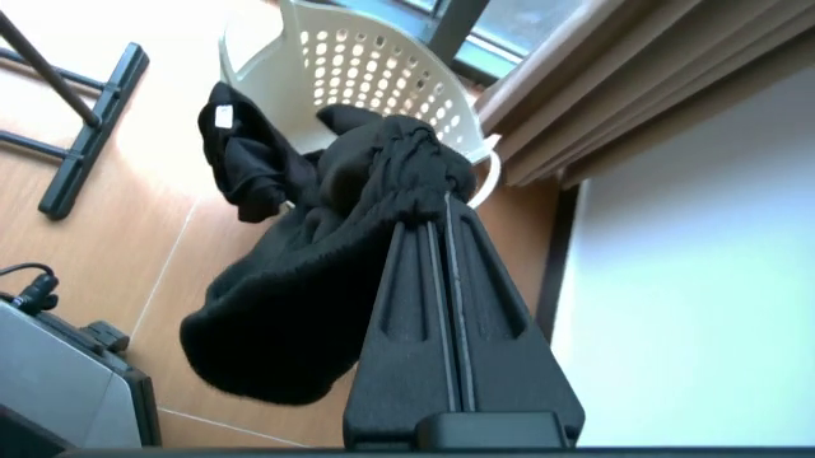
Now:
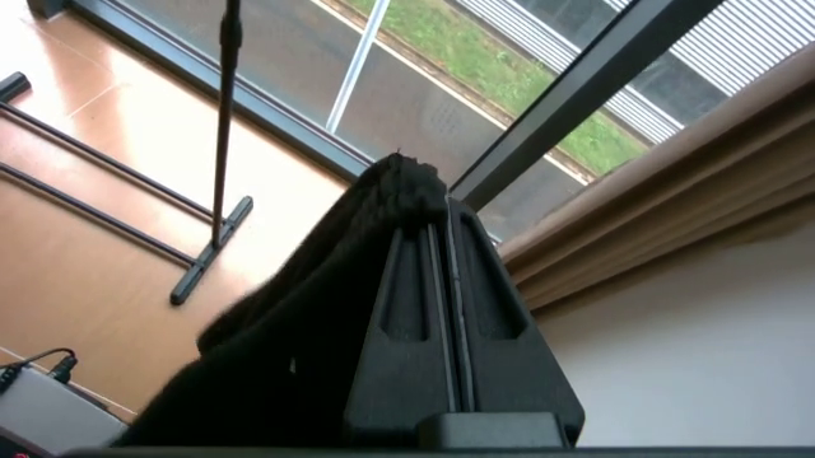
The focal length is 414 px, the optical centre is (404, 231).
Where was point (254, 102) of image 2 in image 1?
out of view
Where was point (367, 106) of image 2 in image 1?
out of view
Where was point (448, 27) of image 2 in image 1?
out of view
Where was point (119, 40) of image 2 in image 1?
out of view
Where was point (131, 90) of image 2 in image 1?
out of view
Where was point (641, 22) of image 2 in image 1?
out of view
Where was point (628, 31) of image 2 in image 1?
out of view
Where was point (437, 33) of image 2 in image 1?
out of view
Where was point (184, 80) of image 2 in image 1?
out of view
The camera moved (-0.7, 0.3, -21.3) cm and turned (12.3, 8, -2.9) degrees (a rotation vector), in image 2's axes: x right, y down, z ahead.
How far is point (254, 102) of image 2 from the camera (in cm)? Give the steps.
Same point in image 1: out of view, so can't triangulate
Depth by eye ≈ 142.7 cm
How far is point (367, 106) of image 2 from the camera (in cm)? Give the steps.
Same point in image 1: out of view, so can't triangulate
Depth by eye ≈ 135.9 cm
